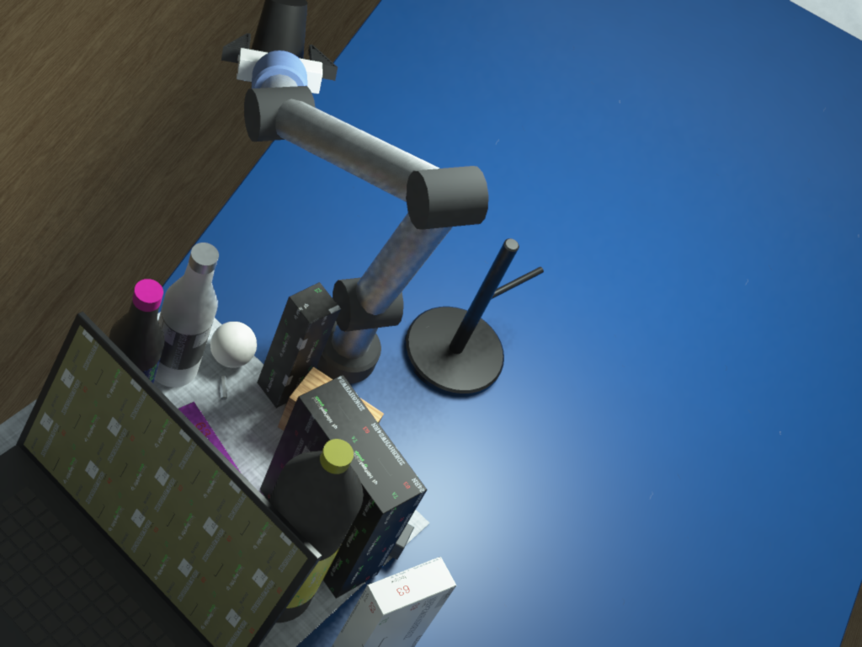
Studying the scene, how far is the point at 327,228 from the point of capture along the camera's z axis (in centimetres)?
216.3

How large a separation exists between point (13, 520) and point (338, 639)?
375 mm

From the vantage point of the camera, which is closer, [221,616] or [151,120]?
[221,616]

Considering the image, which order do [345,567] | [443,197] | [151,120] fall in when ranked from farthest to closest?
[151,120] > [345,567] > [443,197]

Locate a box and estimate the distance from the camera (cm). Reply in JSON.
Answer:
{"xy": [298, 342], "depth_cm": 187.8}

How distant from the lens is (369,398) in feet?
6.68

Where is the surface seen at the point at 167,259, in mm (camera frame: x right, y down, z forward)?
(-492, -119, 3109)

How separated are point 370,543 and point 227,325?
1.165 ft

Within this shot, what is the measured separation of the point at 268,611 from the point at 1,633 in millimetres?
282

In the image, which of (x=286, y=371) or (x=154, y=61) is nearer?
(x=286, y=371)

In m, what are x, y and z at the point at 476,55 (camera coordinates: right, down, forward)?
(0.065, -0.388, 2.412)

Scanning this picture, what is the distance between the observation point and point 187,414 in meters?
1.91

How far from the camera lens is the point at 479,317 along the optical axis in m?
2.03

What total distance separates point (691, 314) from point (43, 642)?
38.50 inches

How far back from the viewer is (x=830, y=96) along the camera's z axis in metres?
2.58

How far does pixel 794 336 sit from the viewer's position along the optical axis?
228.4 cm

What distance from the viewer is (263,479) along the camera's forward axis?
1.93 m

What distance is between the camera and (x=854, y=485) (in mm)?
2171
